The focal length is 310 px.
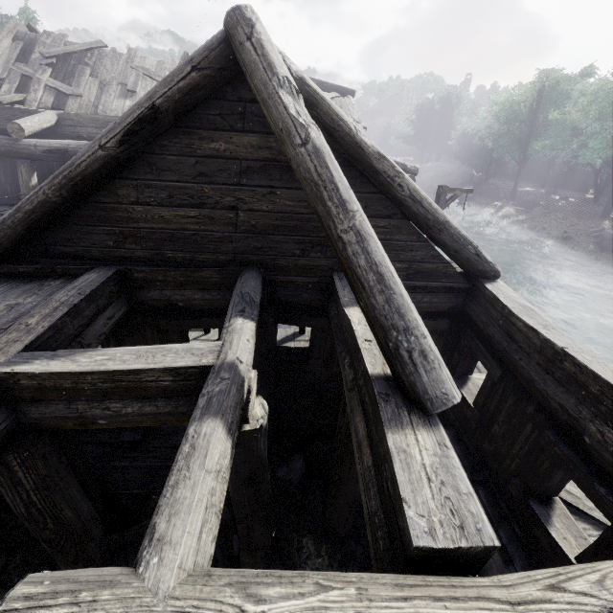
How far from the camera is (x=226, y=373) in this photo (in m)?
2.76

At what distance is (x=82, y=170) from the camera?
4180mm

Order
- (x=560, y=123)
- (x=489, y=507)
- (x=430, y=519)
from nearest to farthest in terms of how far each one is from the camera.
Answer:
(x=430, y=519) → (x=489, y=507) → (x=560, y=123)

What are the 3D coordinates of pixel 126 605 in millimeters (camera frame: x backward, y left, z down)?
(-1401, 821, 1369)

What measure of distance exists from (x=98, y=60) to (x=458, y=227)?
15.7 m

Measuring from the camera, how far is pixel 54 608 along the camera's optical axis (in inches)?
53.9

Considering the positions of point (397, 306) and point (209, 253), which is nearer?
point (397, 306)

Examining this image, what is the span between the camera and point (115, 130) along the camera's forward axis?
13.1 ft

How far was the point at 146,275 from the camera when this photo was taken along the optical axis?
501cm

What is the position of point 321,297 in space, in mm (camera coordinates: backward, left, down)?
(-5555, -269, -165)

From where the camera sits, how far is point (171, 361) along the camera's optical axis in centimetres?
295

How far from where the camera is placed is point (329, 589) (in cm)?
152

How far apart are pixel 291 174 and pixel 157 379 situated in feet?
11.0

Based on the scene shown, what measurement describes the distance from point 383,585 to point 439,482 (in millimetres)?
752

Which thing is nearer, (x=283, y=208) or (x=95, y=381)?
(x=95, y=381)

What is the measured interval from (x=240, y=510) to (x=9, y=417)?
288 cm

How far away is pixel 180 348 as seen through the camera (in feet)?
10.3

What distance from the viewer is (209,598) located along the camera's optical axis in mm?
1449

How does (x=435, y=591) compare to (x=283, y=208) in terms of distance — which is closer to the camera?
(x=435, y=591)

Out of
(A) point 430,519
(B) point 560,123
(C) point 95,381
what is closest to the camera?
(A) point 430,519

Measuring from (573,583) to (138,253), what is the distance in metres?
5.84

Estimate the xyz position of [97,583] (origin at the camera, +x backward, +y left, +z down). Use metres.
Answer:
(-1.48, 1.01, 1.33)

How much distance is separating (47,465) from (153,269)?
285cm
